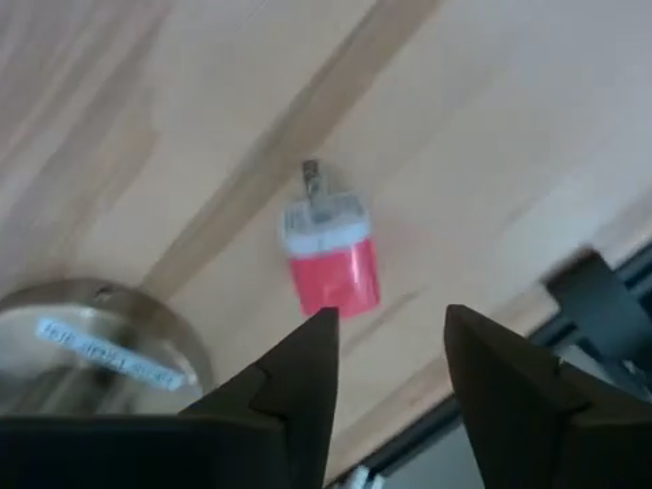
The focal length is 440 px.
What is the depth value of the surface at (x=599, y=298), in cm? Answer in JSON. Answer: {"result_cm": 17.4}
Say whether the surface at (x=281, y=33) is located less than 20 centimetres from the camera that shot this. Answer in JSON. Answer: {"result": true}
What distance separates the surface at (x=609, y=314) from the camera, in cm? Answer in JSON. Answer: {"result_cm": 17.7}
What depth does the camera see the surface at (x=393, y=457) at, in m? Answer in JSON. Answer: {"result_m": 0.227}
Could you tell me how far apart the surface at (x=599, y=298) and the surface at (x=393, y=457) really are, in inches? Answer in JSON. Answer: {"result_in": 5.1}
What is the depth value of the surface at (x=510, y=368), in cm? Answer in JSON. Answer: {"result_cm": 7.0}
